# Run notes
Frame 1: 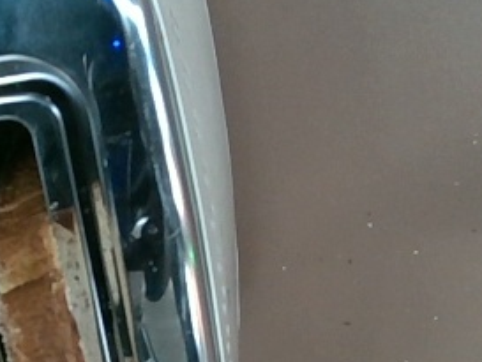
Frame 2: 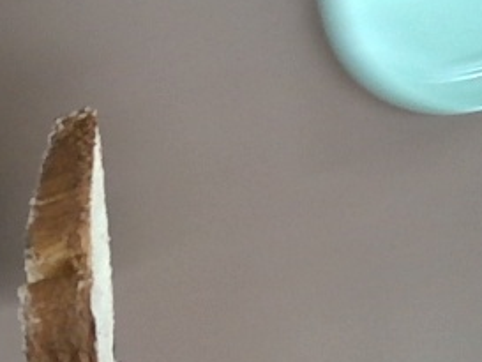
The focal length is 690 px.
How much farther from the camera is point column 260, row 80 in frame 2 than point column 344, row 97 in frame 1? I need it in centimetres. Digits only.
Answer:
17.4
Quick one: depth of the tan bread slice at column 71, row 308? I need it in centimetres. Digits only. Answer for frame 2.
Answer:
12.2
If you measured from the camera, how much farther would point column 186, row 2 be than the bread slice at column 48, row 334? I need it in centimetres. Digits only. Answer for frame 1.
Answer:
8.9
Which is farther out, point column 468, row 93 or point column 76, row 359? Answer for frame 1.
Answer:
point column 468, row 93
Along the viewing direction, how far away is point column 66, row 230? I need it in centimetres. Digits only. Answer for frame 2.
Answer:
13.4
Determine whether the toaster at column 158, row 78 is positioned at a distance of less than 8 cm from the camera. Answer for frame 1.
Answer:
no
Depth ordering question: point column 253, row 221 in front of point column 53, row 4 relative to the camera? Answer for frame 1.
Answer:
no
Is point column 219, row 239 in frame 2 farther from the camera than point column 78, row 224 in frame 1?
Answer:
yes
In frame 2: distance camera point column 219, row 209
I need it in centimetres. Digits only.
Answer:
53.7
